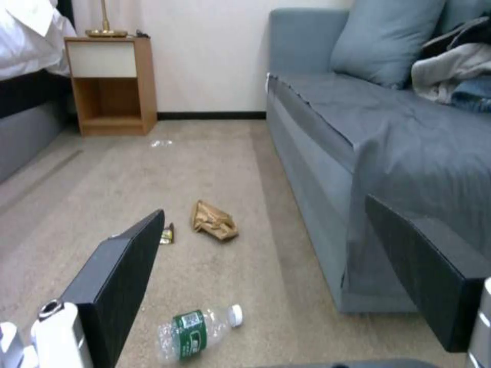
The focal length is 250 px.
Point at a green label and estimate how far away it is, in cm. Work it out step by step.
Location: (192, 326)
Opposite edges: (179, 336), (205, 332)
Size in the image = √((205 - 179)² + (336 - 332)²) = 26 px
Physical size ≈ 4.8 cm
Distance from the camera = focal length · physical size / size in the image = 250 · 4.8 / 26 = 46.2 cm
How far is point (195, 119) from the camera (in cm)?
189.1
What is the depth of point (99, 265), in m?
0.079
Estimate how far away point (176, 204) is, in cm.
95.4
